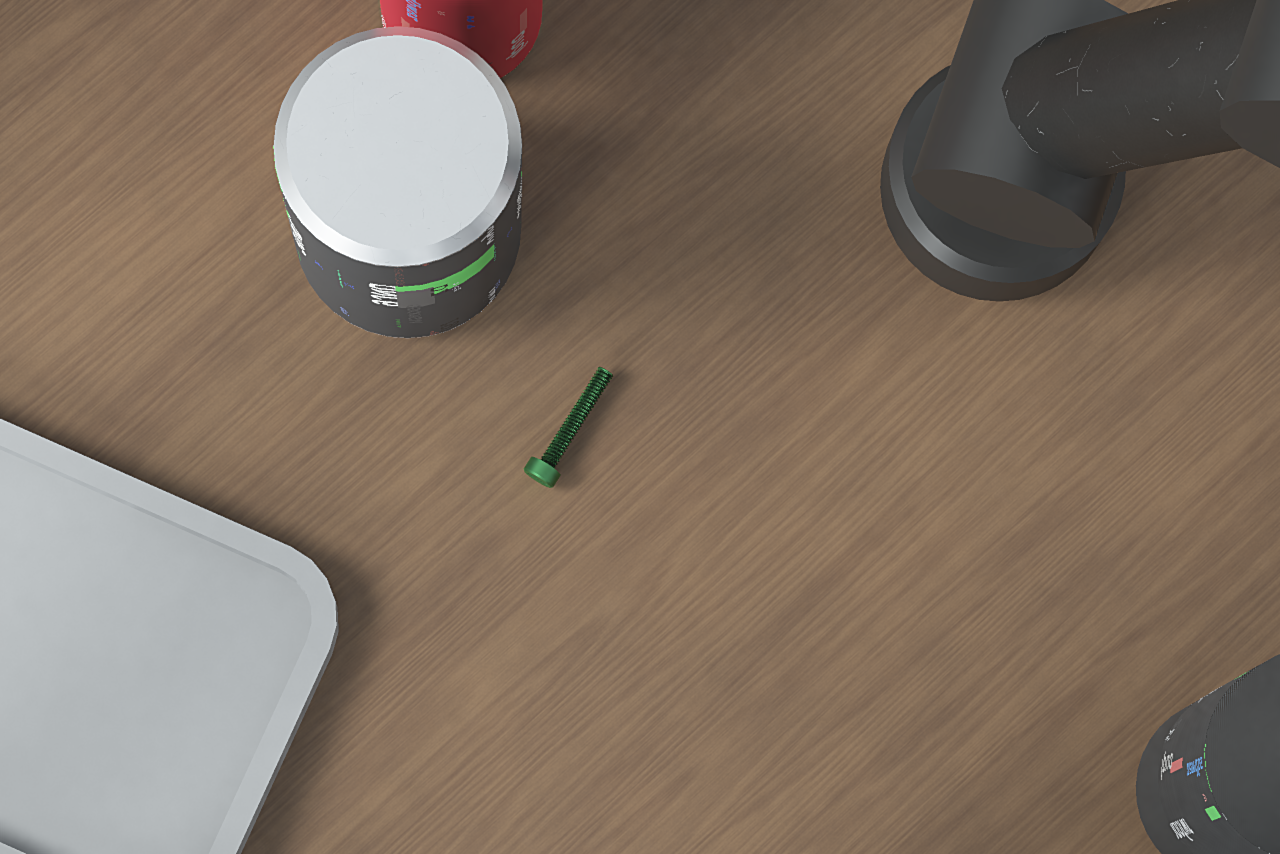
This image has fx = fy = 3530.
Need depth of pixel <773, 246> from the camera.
Looks like 116.3 cm.
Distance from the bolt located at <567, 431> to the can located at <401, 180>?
Around 12.7 cm, point to point.
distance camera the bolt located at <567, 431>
I'd estimate 114.1 cm.
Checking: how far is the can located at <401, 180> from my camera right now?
104.9 cm from the camera.
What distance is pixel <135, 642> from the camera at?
Its depth is about 112.8 cm.
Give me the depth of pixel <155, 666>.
Approximately 112.7 cm.
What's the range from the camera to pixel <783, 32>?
I'd estimate 117.7 cm.
